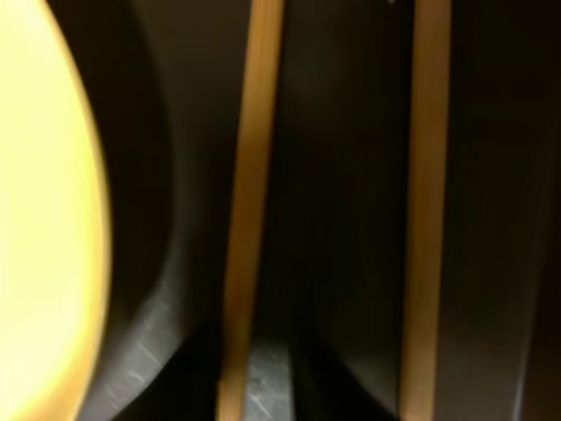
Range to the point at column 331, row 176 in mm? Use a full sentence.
From the viewpoint of this photo, the point at column 331, row 176 is 93mm away.

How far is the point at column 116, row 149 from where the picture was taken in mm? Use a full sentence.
The camera sees the point at column 116, row 149 at a depth of 91mm.

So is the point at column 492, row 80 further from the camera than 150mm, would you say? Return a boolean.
False

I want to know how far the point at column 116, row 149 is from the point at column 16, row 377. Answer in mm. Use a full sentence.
Between the point at column 116, row 149 and the point at column 16, row 377, the distance is 67mm.

